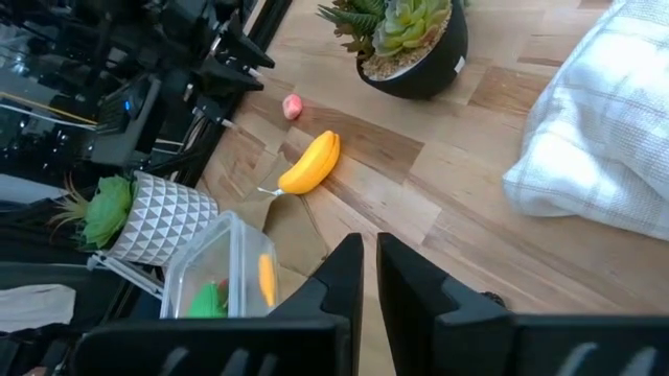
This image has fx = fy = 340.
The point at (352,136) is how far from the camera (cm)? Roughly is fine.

About 38 centimeters from the camera.

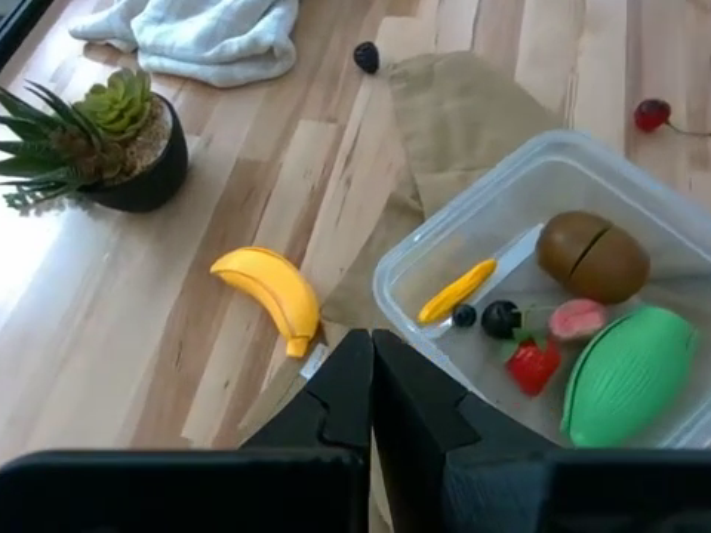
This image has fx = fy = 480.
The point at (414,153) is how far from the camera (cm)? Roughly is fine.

About 40 centimeters from the camera.

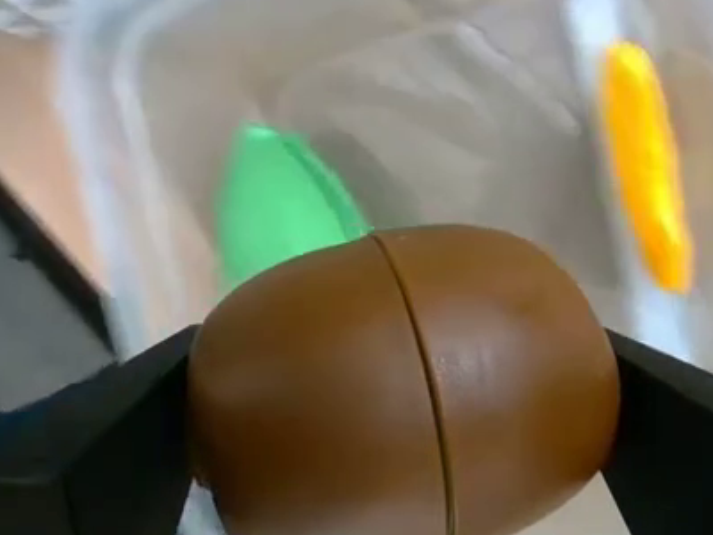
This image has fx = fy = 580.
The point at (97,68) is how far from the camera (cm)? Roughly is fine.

About 16 centimeters from the camera.

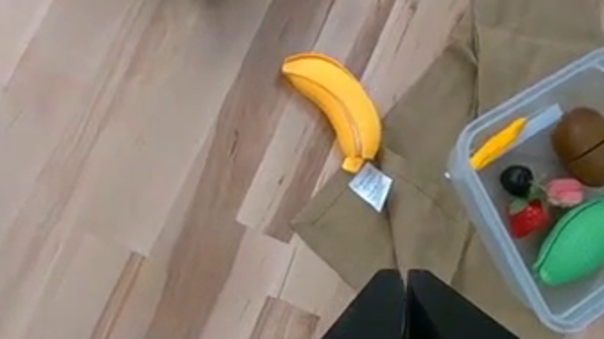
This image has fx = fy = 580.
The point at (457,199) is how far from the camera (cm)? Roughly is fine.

About 46 centimeters from the camera.

